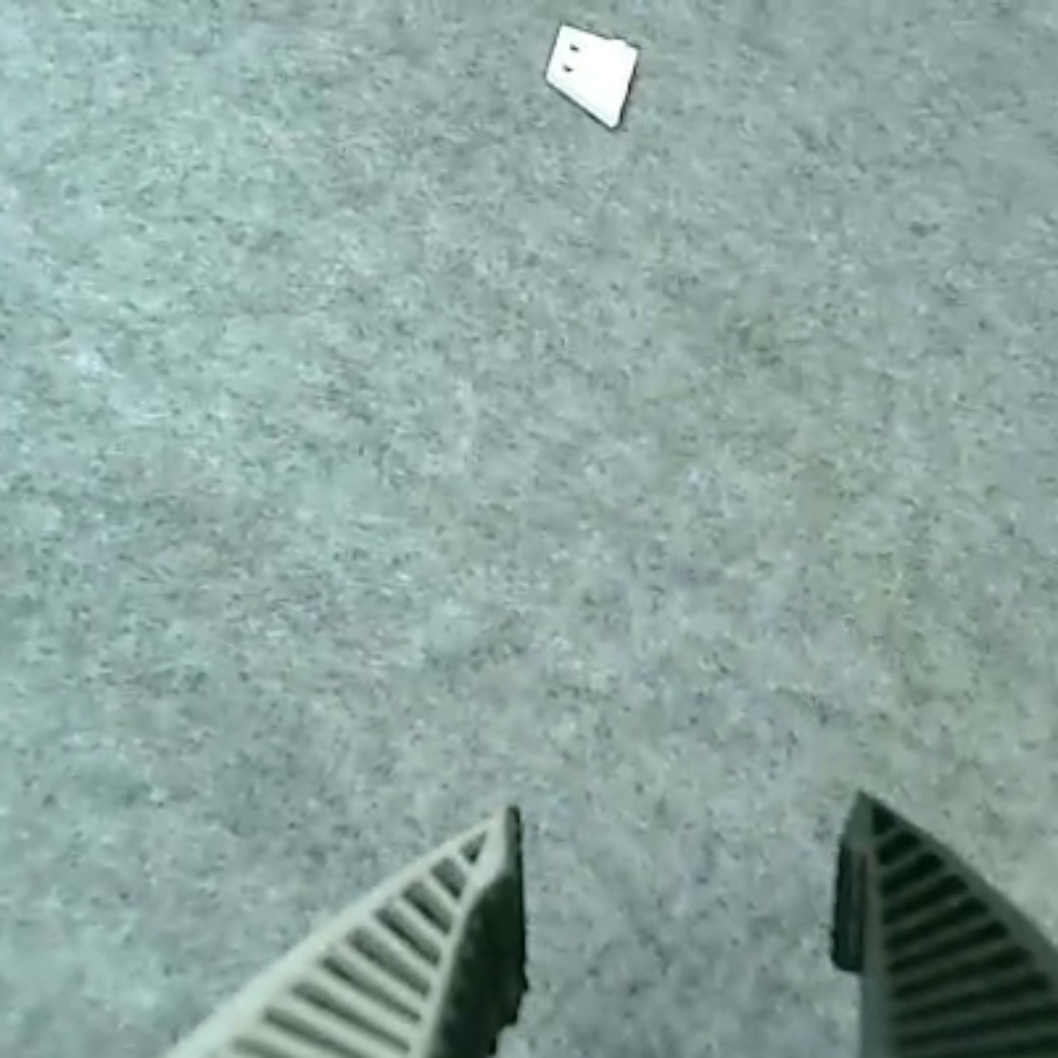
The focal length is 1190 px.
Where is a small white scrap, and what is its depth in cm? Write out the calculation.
Position in the image: (592, 72)
Edges: (546, 63), (630, 87)
Span in pixels = √((630 − 546)² + (87 − 63)²) = 87 px
Actual span ≈ 2.1 cm
Depth = focal length × actual span / span in pixels = 1190 × 2.1 / 87 = 28.7 cm
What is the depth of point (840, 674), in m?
0.232
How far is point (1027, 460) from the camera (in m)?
0.270
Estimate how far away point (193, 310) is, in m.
0.233
